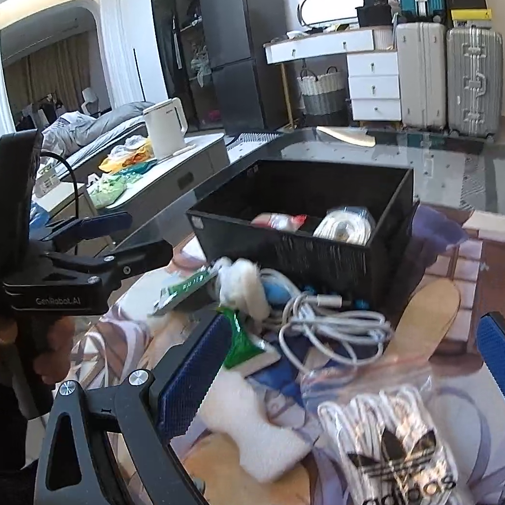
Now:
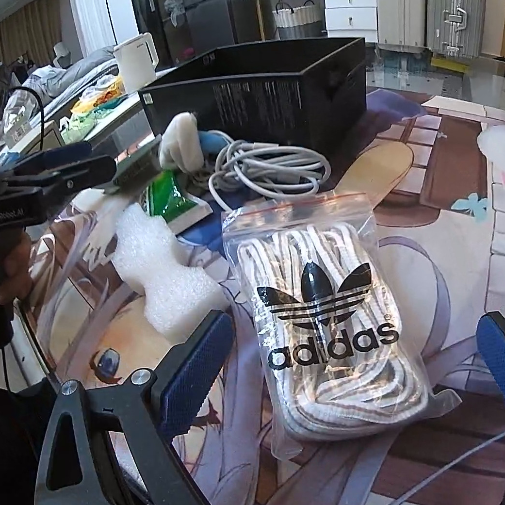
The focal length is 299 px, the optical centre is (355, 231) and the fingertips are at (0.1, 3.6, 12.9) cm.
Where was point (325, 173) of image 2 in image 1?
[387, 335]
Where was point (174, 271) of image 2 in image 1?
[263, 430]
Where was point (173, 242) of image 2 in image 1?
[255, 399]
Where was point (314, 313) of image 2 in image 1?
[393, 471]
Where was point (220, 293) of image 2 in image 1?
[304, 444]
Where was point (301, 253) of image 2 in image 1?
[379, 422]
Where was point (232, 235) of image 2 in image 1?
[311, 396]
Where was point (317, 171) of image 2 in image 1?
[379, 330]
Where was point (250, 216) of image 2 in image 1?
[327, 379]
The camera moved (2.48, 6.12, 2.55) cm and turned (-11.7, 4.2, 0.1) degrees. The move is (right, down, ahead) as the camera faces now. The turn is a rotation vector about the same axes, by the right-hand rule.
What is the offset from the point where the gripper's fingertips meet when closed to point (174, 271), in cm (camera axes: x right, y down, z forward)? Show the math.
In image 1: (263, 430)
Lens distortion: too large to triangulate
Estimated depth ≈ 12.1 cm
Right of the camera ≈ -8.5 cm
Down from the camera ≈ 1.9 cm
Offset = (right, down, depth) - fingertips = (-8.5, 1.9, 12.1) - (0.1, 3.6, 12.9) = (-8.6, -1.7, -0.8) cm
Between the fingers? no
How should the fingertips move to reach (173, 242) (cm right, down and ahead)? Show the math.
In image 1: (255, 399)
Lens distortion: too large to triangulate
Estimated depth ≈ 13.1 cm
Right of the camera ≈ -9.2 cm
Down from the camera ≈ 0.6 cm
Offset = (right, down, depth) - fingertips = (-9.2, 0.6, 13.1) - (0.1, 3.6, 12.9) = (-9.3, -3.0, 0.2) cm
Between the fingers? no
